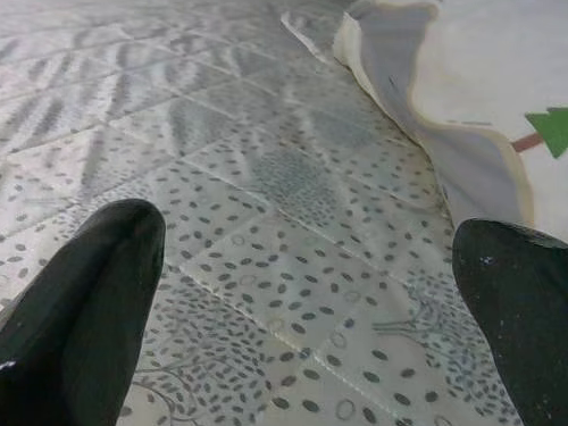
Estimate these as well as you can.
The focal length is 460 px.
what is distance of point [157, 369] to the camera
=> roughly 23.4 cm
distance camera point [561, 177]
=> roughly 25.4 cm
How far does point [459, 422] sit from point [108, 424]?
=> roughly 20.2 cm
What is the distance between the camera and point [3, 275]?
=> roughly 27.2 cm
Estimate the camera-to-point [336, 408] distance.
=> roughly 22.7 cm
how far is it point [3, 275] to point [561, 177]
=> roughly 32.3 cm
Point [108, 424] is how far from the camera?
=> roughly 7.8 cm
